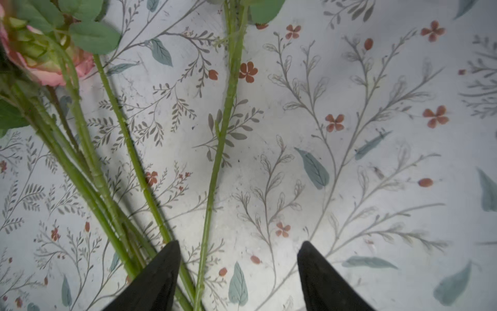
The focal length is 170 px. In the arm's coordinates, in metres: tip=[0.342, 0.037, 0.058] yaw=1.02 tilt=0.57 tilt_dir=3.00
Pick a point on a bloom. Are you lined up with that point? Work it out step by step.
Bloom: at (437, 117)
Going straight down, the gripper lands at: (252, 220)
Error right in the picture ≈ 0.127 m
Error up in the picture ≈ 0.073 m
Picture right, in the arm's axes = (cos(yaw), sin(yaw)) = (cos(1.02), sin(1.02)) = (0.523, 0.852)
Picture up, in the arm's axes = (-sin(yaw), cos(yaw)) = (-0.852, 0.523)
Move = error right · picture right + error up · picture up = 0.127 · (0.523, 0.852) + 0.073 · (-0.852, 0.523) = (0.004, 0.146) m
New position = tip + move = (0.342, 0.037) + (0.004, 0.146) = (0.346, 0.183) m
Length of the move = √(0.004² + 0.146²) = 0.146 m
Lined up (within 0.02 m)? 0.146 ≥ 0.02, so no
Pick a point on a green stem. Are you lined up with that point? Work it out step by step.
Green stem: at (235, 57)
Going straight down, the gripper lands at: (252, 220)
Error right in the picture ≈ -0.014 m
Error up in the picture ≈ 0.128 m
Picture right, in the arm's axes = (cos(yaw), sin(yaw)) = (cos(1.02), sin(1.02)) = (0.523, 0.852)
Picture up, in the arm's axes = (-sin(yaw), cos(yaw)) = (-0.852, 0.523)
Move = error right · picture right + error up · picture up = -0.014 · (0.523, 0.852) + 0.128 · (-0.852, 0.523) = (-0.116, 0.055) m
New position = tip + move = (0.342, 0.037) + (-0.116, 0.055) = (0.226, 0.092) m
Length of the move = √((-0.116)² + 0.055²) = 0.128 m
Lined up (within 0.02 m)? 0.128 ≥ 0.02, so no
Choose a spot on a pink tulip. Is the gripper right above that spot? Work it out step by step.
Pink tulip: at (44, 69)
Going straight down, the gripper lands at: (252, 220)
Error right in the picture ≈ -0.192 m
Error up in the picture ≈ 0.126 m
Picture right, in the arm's axes = (cos(yaw), sin(yaw)) = (cos(1.02), sin(1.02)) = (0.523, 0.852)
Picture up, in the arm's axes = (-sin(yaw), cos(yaw)) = (-0.852, 0.523)
Move = error right · picture right + error up · picture up = -0.192 · (0.523, 0.852) + 0.126 · (-0.852, 0.523) = (-0.208, -0.098) m
New position = tip + move = (0.342, 0.037) + (-0.208, -0.098) = (0.134, -0.061) m
Length of the move = √((-0.208)² + (-0.098)²) = 0.230 m
Lined up (within 0.02 m)? 0.230 ≥ 0.02, so no
